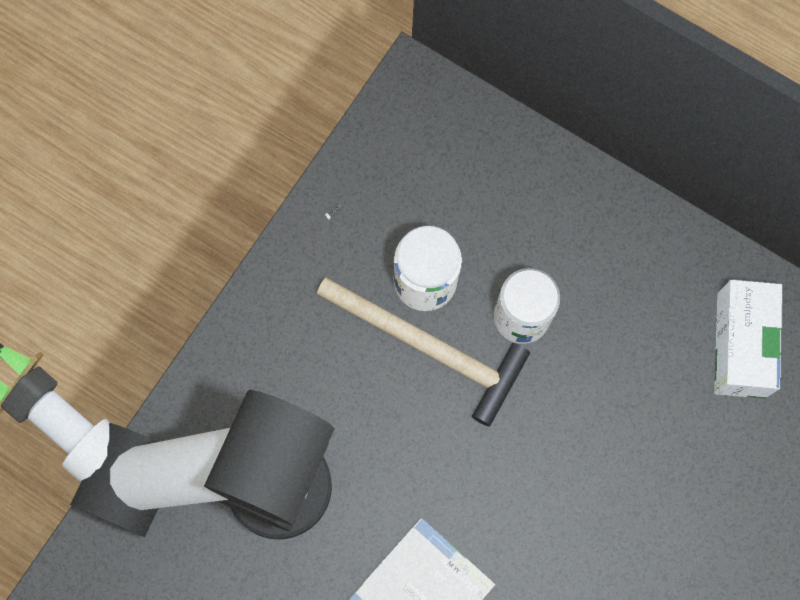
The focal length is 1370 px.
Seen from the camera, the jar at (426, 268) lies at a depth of 5.5 ft.
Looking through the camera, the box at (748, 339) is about 5.7 ft away.
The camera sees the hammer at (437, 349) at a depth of 5.8 ft.
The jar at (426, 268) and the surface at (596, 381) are 0.9 ft apart.
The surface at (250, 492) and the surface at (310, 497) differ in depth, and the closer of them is the surface at (250, 492).
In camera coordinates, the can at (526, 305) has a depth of 5.5 ft.
